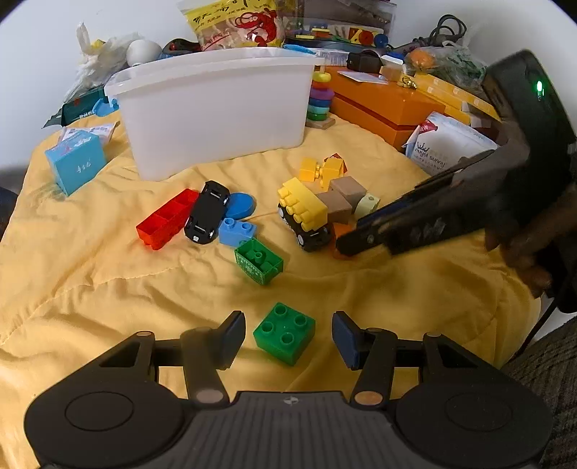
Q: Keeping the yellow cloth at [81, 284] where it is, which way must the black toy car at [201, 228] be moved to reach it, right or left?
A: Left
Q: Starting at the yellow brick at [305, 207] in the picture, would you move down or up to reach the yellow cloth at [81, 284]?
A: Down
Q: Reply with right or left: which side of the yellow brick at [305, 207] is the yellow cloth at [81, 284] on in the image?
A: Left
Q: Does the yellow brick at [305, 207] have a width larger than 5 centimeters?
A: Nope
